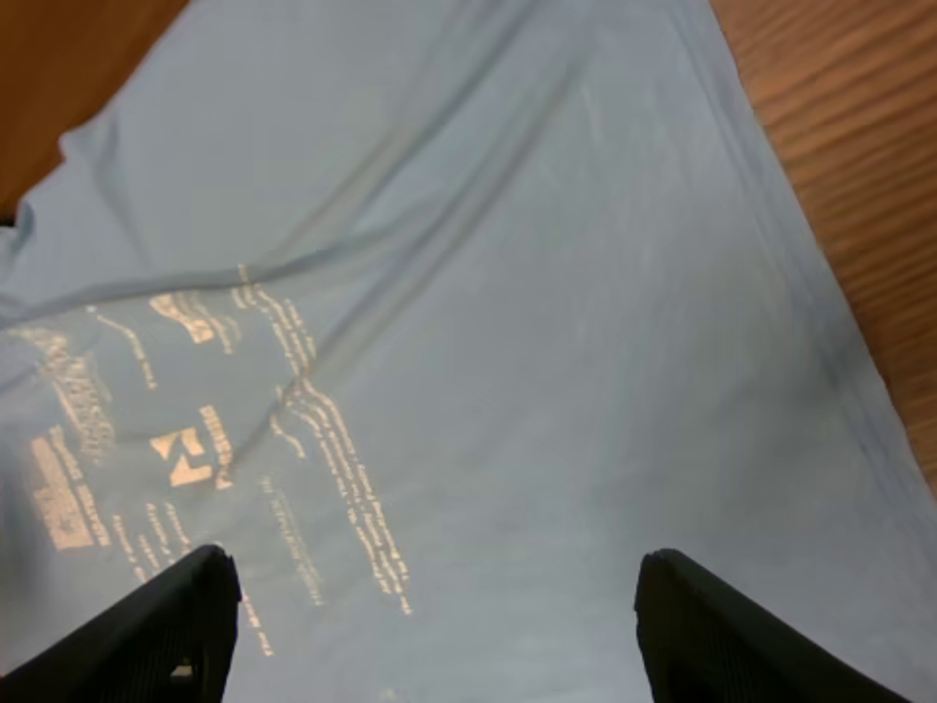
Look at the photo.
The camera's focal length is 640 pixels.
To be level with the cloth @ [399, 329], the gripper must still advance 23 centimetres.
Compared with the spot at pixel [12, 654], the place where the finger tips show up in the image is higher.
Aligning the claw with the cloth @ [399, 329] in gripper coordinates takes 2 centimetres to the left and 6 centimetres down.
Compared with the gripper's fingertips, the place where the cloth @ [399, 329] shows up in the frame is higher.
